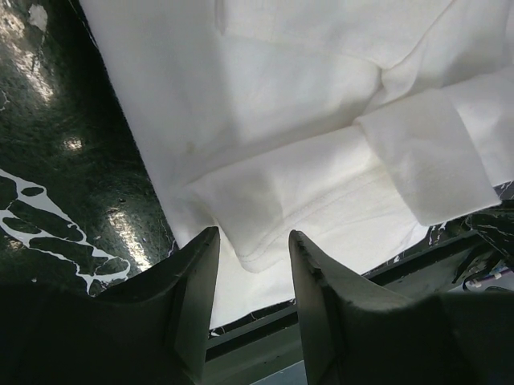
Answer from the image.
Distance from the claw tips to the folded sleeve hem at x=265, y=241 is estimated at 1.1 cm.
